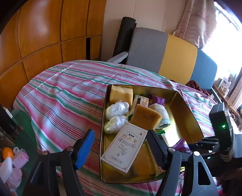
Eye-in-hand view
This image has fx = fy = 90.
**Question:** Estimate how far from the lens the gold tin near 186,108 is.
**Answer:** 26.8 cm

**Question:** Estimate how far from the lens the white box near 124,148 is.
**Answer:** 15.2 cm

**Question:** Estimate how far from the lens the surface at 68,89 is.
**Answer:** 33.7 cm

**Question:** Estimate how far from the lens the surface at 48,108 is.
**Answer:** 24.6 cm

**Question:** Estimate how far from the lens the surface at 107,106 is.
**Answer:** 27.6 cm

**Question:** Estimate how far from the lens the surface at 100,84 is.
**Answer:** 38.1 cm

